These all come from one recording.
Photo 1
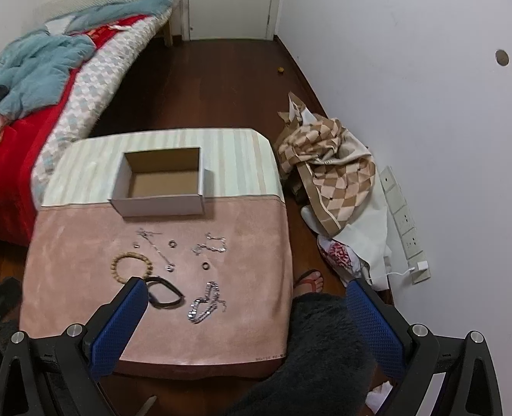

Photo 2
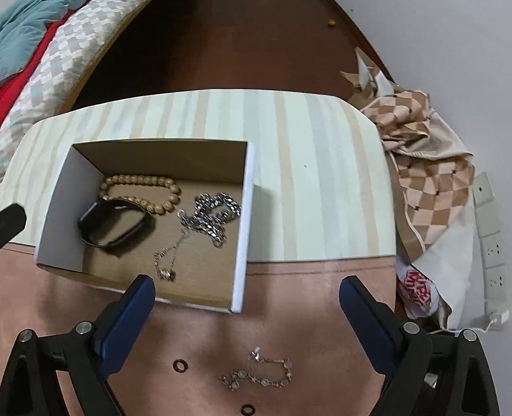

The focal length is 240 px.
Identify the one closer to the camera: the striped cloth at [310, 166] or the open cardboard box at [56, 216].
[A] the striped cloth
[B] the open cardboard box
[B] the open cardboard box
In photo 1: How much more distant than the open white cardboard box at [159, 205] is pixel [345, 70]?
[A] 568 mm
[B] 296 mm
[A] 568 mm
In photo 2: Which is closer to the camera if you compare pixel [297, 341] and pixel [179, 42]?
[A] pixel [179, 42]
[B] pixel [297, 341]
[B] pixel [297, 341]
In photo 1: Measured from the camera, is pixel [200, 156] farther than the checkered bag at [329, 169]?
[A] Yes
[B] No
[B] No
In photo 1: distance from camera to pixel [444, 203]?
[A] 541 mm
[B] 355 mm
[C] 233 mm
[A] 541 mm
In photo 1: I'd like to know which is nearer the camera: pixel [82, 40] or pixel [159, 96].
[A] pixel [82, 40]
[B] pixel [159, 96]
[A] pixel [82, 40]
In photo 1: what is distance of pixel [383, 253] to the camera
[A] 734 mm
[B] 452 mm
[A] 734 mm
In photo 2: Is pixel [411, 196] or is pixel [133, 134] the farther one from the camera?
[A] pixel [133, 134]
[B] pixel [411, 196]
[B] pixel [411, 196]
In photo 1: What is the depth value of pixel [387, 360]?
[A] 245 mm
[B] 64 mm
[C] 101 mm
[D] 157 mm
[B] 64 mm
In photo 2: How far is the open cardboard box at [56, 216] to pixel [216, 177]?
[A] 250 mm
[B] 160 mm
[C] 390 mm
[B] 160 mm
